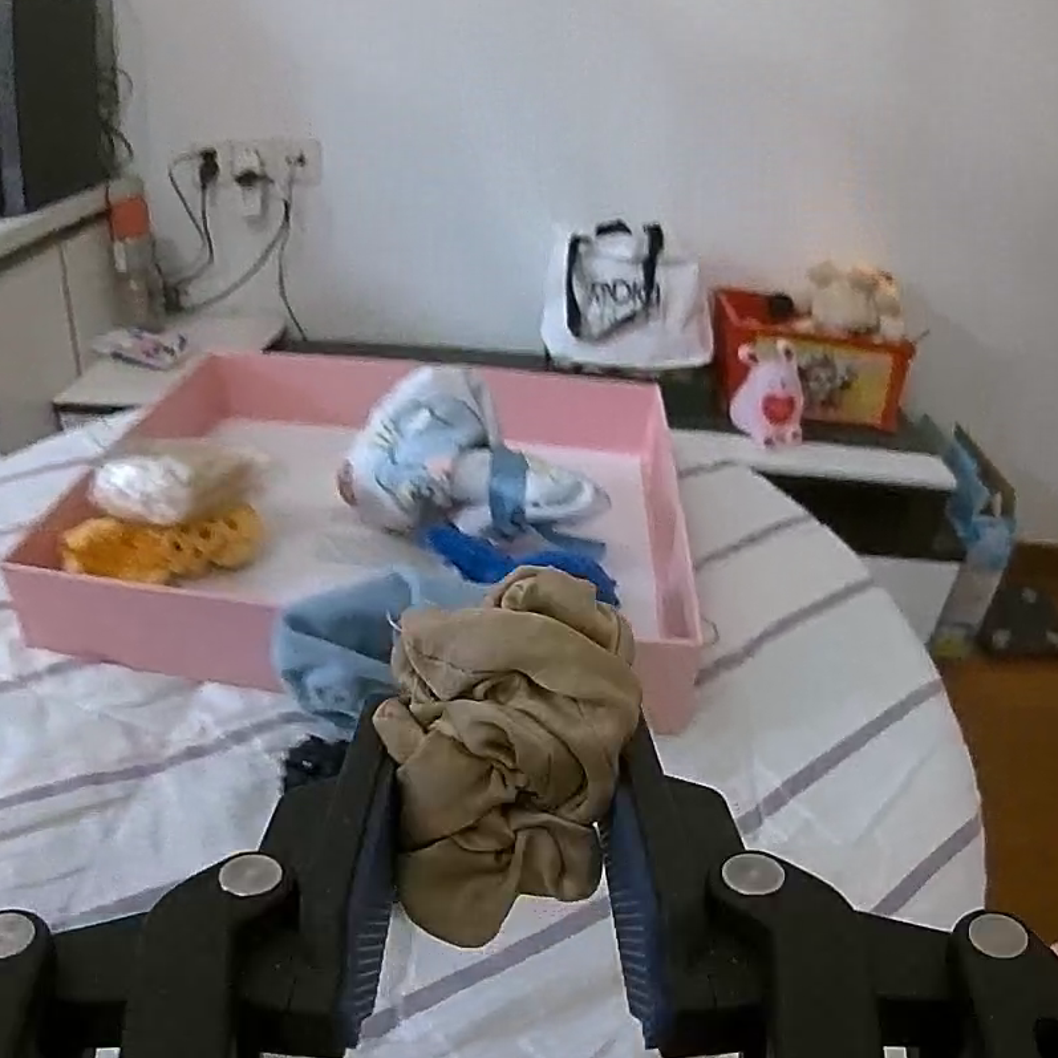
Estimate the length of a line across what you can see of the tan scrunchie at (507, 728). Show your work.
True size ≈ 3.0 cm
Edge pixels: (399, 772), (629, 738)
Size in the image = √((629 − 399)² + (772 − 738)²) = 232 px
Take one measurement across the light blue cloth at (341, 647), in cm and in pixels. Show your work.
True size ≈ 5.8 cm
Edge pixels: (294, 698), (413, 570)
Size in the image = √((413 − 294)² + (698 − 570)²) = 175 px
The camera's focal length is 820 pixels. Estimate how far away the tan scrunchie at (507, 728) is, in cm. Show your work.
Depth = focal length × true size / size in the image = 820 × 3.0 / 232 = 10.6 cm
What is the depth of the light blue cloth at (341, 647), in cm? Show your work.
Depth = focal length × true size / size in the image = 820 × 5.8 / 175 = 27.2 cm
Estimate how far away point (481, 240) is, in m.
1.604
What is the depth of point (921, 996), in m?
0.061
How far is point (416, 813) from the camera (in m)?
0.100
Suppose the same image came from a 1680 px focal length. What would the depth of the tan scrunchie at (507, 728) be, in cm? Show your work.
Depth = focal length × true size / size in the image = 1680 × 3.0 / 232 = 21.7 cm
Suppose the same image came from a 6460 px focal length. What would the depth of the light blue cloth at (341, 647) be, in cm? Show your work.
Depth = focal length × true size / size in the image = 6460 × 5.8 / 175 = 214.1 cm
